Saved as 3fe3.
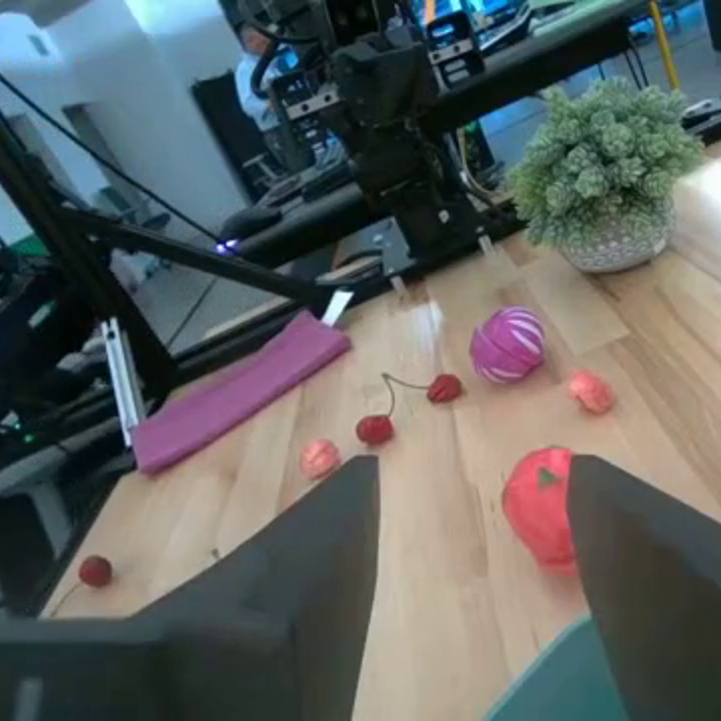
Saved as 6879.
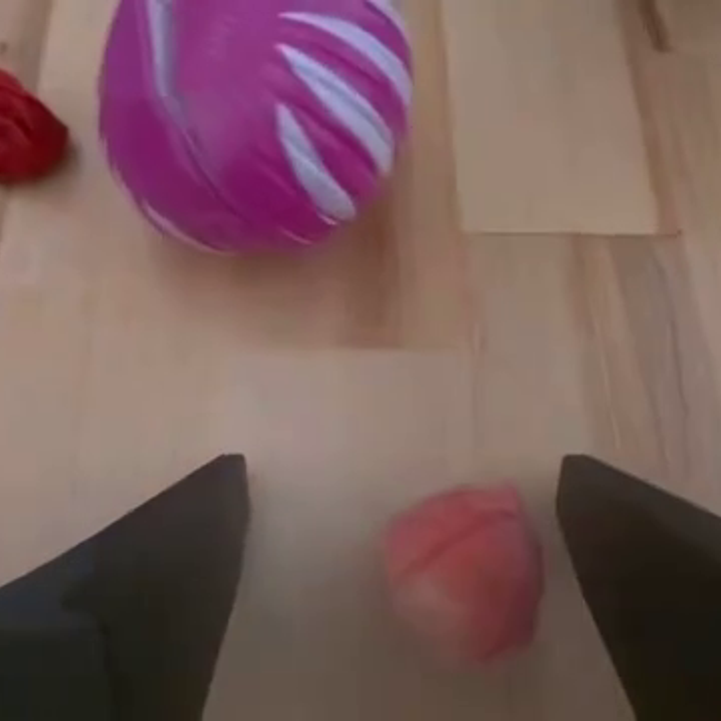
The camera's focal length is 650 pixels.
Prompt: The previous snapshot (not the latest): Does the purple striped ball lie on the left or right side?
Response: right

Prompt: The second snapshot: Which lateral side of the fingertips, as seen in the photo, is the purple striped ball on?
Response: left

